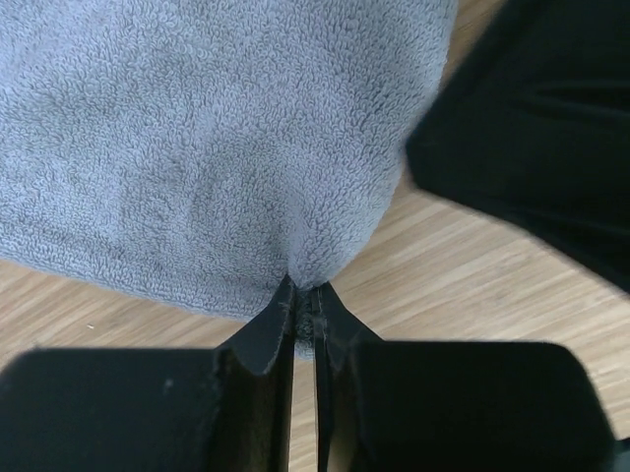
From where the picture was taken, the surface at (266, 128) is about 0.124 meters away.
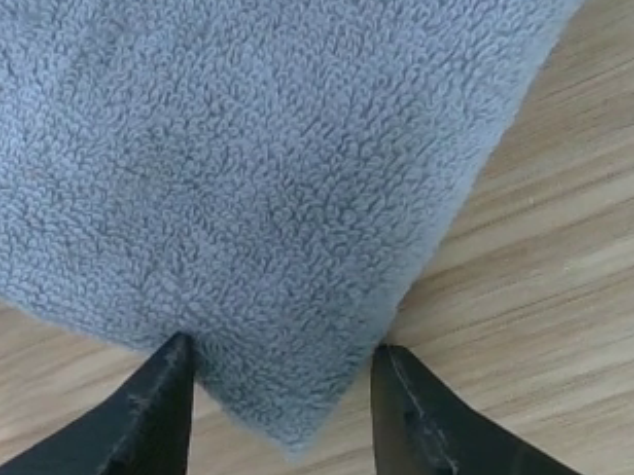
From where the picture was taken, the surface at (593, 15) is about 0.129 meters away.
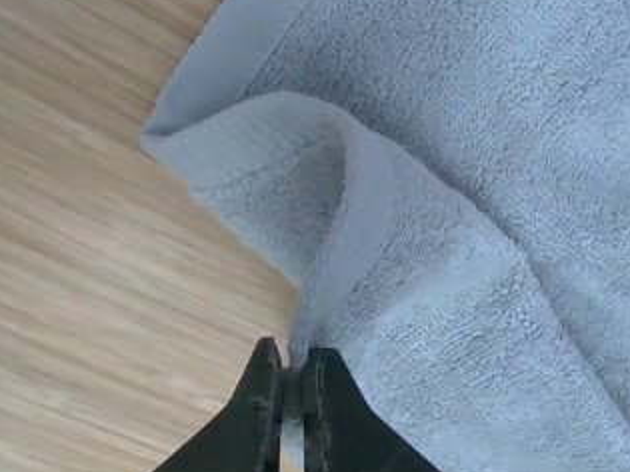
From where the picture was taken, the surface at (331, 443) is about 0.093 meters away.
